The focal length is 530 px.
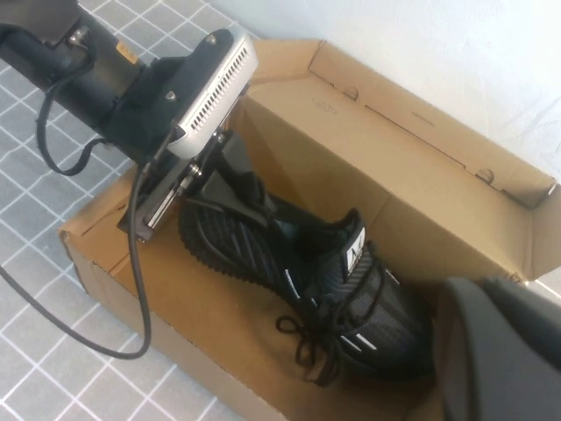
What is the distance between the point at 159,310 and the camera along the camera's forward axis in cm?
51.4

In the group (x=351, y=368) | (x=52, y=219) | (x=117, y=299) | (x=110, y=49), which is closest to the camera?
(x=110, y=49)

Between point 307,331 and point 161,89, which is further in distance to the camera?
point 307,331

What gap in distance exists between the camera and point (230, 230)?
417 mm

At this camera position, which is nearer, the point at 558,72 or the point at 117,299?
the point at 117,299

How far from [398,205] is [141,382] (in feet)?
0.926

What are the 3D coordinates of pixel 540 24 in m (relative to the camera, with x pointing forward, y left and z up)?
(0.499, -0.252, 0.181)

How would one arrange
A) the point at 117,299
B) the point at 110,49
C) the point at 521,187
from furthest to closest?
the point at 521,187, the point at 117,299, the point at 110,49

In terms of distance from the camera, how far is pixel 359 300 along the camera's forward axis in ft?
1.369

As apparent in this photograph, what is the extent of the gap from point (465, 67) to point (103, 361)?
47.5 cm

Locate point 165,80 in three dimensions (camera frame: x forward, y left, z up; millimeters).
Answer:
(332, 68, 86)

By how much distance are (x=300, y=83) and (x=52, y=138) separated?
0.934 feet

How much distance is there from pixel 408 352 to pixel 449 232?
109 millimetres

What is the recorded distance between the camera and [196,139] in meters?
0.314

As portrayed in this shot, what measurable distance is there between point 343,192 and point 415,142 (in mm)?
162

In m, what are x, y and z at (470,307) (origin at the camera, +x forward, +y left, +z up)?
(0.090, -0.034, -0.015)

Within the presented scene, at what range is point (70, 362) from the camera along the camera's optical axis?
1.578 feet

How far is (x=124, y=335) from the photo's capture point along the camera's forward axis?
0.499 metres

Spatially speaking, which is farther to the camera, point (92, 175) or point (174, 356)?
point (92, 175)

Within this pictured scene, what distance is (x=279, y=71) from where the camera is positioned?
597 millimetres

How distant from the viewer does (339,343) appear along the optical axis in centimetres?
44.3

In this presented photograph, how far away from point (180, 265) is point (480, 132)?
0.375 m

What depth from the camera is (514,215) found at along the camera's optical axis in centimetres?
56.6
